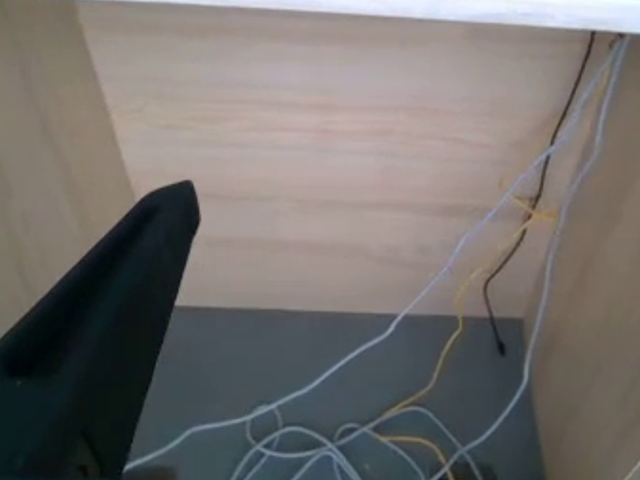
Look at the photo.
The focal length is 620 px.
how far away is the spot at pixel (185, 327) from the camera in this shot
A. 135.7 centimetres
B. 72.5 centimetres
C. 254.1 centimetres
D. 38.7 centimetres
A
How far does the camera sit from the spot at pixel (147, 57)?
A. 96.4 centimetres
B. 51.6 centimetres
A
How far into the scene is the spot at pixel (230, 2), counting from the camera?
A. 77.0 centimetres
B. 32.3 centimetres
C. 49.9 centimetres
B
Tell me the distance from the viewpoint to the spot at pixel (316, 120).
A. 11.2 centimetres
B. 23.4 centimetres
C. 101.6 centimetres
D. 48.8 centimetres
C
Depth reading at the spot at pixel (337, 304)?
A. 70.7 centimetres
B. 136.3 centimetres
B
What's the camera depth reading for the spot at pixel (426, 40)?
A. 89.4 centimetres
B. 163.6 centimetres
A
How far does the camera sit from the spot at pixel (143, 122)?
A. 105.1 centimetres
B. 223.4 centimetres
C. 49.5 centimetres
A
